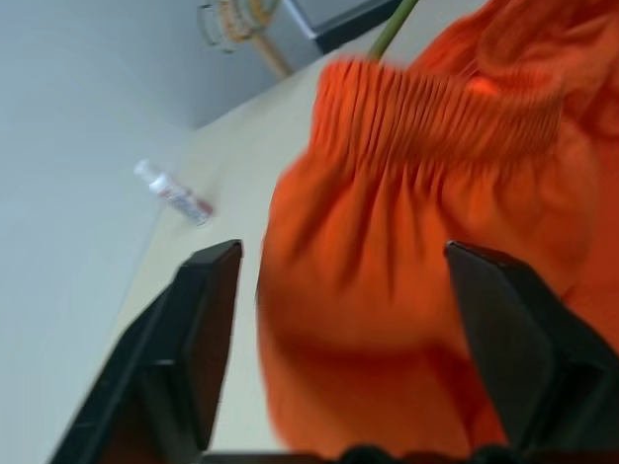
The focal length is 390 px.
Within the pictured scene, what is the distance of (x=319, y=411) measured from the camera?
11.7 centimetres

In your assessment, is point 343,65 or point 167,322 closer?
point 167,322

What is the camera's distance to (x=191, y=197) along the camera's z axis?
0.620 metres

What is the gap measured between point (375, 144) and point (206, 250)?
0.057m

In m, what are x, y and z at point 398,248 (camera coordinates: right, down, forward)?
(0.027, 0.005, 0.118)

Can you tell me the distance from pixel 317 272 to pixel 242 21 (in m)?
0.648

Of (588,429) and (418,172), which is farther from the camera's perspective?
(418,172)

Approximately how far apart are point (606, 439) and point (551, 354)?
1.5 cm

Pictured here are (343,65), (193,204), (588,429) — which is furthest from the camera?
(193,204)

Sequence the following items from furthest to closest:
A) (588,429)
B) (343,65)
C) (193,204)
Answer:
(193,204)
(343,65)
(588,429)

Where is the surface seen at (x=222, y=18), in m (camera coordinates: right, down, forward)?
(-0.146, -0.361, 0.650)

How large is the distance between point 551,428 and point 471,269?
0.117 ft

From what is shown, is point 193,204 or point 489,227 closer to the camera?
point 489,227

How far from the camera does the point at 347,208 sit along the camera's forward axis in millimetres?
115

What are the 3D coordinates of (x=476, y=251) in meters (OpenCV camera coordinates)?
(0.039, 0.005, 0.092)

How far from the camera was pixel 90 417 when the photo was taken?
59mm

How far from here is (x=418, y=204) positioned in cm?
12.1

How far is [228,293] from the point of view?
0.090m

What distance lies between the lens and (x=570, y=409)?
0.223ft

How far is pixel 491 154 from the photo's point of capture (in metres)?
0.122

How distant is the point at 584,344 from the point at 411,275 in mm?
52

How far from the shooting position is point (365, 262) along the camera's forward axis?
0.115 metres
